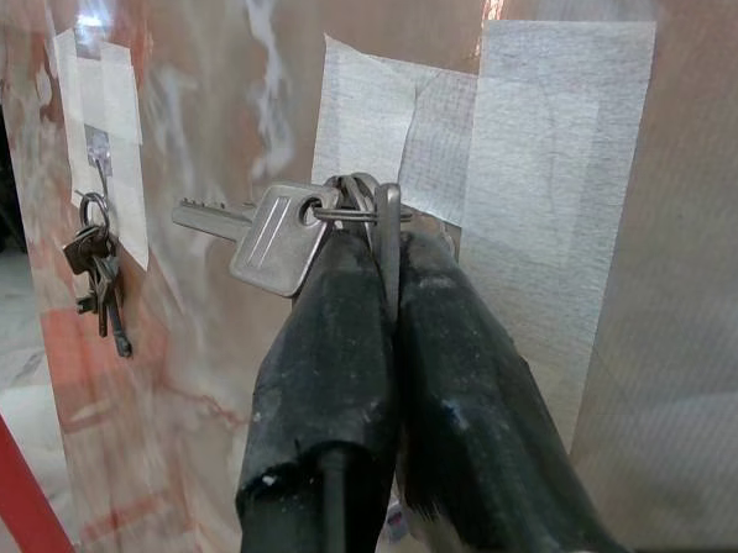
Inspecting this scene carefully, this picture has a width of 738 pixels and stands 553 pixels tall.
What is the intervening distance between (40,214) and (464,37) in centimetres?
41.3

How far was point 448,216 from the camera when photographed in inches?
4.84

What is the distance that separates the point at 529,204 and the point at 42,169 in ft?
1.282

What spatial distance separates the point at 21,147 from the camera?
0.403m

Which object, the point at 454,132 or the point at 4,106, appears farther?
the point at 4,106

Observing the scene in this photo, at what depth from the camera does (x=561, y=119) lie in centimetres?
9.9

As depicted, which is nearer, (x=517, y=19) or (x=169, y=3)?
(x=517, y=19)

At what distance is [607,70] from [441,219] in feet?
0.157

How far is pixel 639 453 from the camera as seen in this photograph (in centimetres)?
10.0

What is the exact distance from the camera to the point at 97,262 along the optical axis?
0.931ft

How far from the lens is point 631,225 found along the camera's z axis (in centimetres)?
9.4

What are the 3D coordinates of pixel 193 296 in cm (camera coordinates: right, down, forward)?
(-7.8, 0.9, 21.8)

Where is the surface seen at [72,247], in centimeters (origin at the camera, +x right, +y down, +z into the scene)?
(-17.1, -1.7, 28.1)

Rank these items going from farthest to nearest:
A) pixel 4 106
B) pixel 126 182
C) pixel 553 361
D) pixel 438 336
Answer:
pixel 4 106 > pixel 126 182 > pixel 553 361 > pixel 438 336

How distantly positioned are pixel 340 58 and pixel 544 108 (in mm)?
62

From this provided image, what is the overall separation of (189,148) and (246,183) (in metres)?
0.040

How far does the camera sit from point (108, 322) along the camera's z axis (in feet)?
1.027

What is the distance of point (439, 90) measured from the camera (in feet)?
0.385

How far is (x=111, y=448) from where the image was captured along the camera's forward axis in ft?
1.208

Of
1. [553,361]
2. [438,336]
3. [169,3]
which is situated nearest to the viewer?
[438,336]

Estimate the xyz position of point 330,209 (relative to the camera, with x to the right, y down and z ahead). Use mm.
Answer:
(-9, -15, 110)

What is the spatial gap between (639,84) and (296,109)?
0.097 metres

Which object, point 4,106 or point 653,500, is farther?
point 4,106
